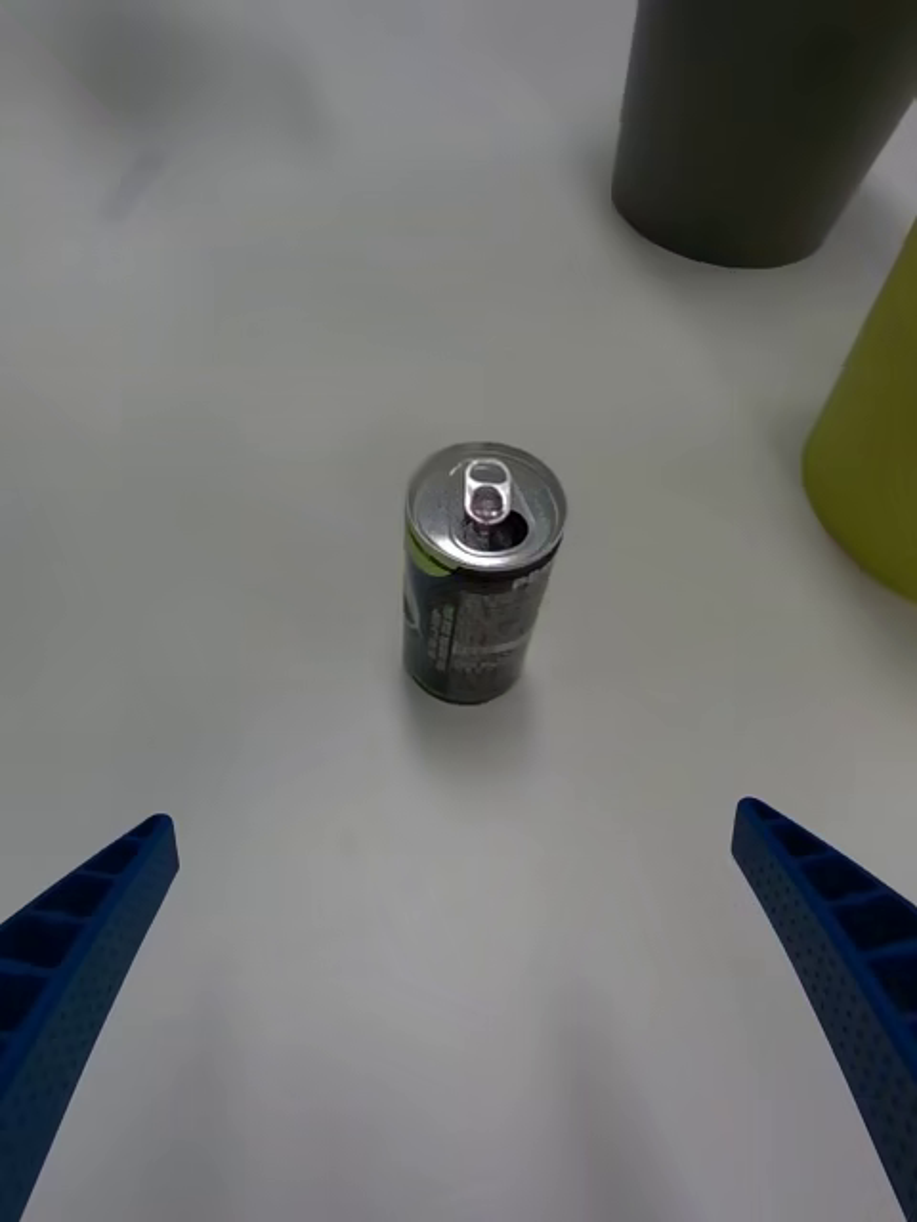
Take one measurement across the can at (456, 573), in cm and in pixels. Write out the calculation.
Actual span ≈ 4.7 cm
Edge pixels: (406, 572), (549, 575)
Span in the image = √((549 - 406)² + (575 - 572)²) = 143 px
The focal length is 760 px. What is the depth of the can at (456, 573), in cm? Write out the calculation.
Distance = focal length · actual span / span in the image = 760 · 4.7 / 143 = 25.0 cm
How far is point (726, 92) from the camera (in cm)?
40.6
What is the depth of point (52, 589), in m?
0.311
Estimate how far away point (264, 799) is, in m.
0.275
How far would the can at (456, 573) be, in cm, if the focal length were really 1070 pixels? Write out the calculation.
Distance = focal length · actual span / span in the image = 1070 · 4.7 / 143 = 35.2 cm
